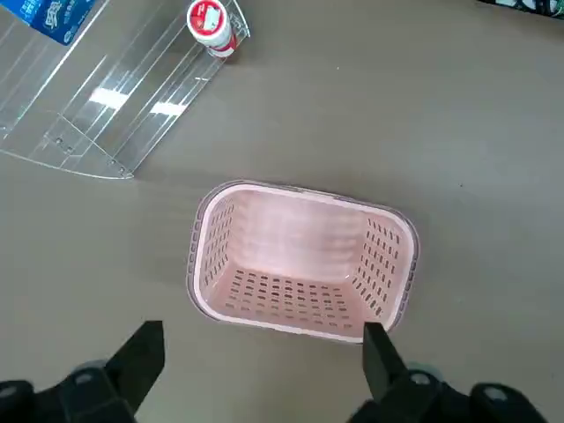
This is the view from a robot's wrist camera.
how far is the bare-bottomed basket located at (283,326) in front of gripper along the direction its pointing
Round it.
31 cm

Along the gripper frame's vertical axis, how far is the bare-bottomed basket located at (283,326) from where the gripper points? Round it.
down: 14 cm

